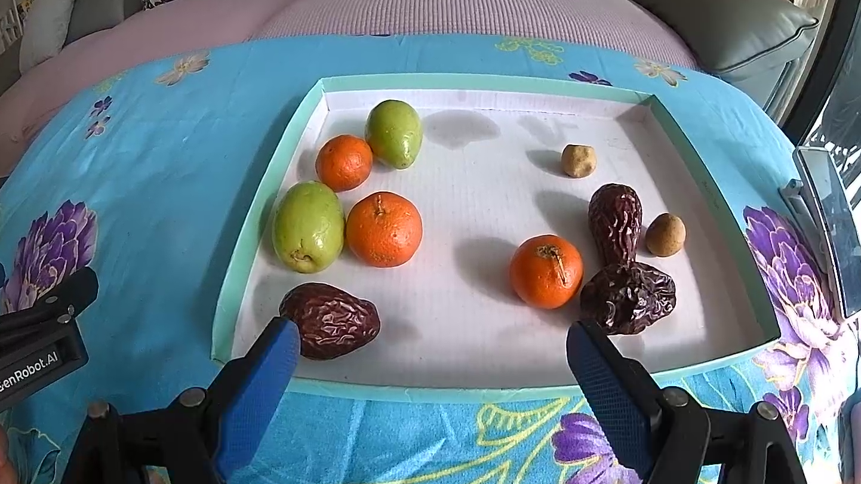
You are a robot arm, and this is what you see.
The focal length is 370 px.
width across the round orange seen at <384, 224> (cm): 3.8
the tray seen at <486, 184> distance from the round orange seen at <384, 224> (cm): 8.6
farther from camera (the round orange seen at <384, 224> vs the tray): tray
